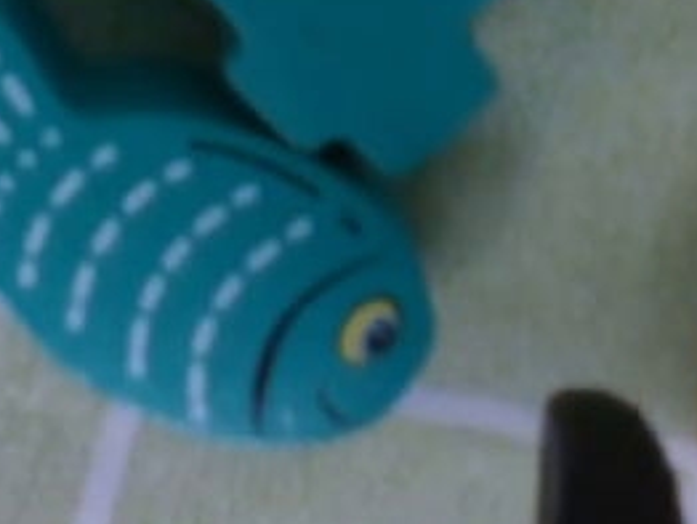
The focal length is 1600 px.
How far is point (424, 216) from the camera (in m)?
0.15
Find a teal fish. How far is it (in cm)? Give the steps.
Location: (152, 248)
Opposite edges: (93, 384), (235, 112)
Size in pixels = sqrt((235 - 93)^2 + (384 - 112)^2) = 307 px
Actual size ≈ 2.7 cm
Distance from the camera = focal length * actual size / size in pixels = 1600 * 2.7 / 307 = 14.1 cm
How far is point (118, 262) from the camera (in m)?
0.13
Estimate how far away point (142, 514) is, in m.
0.16
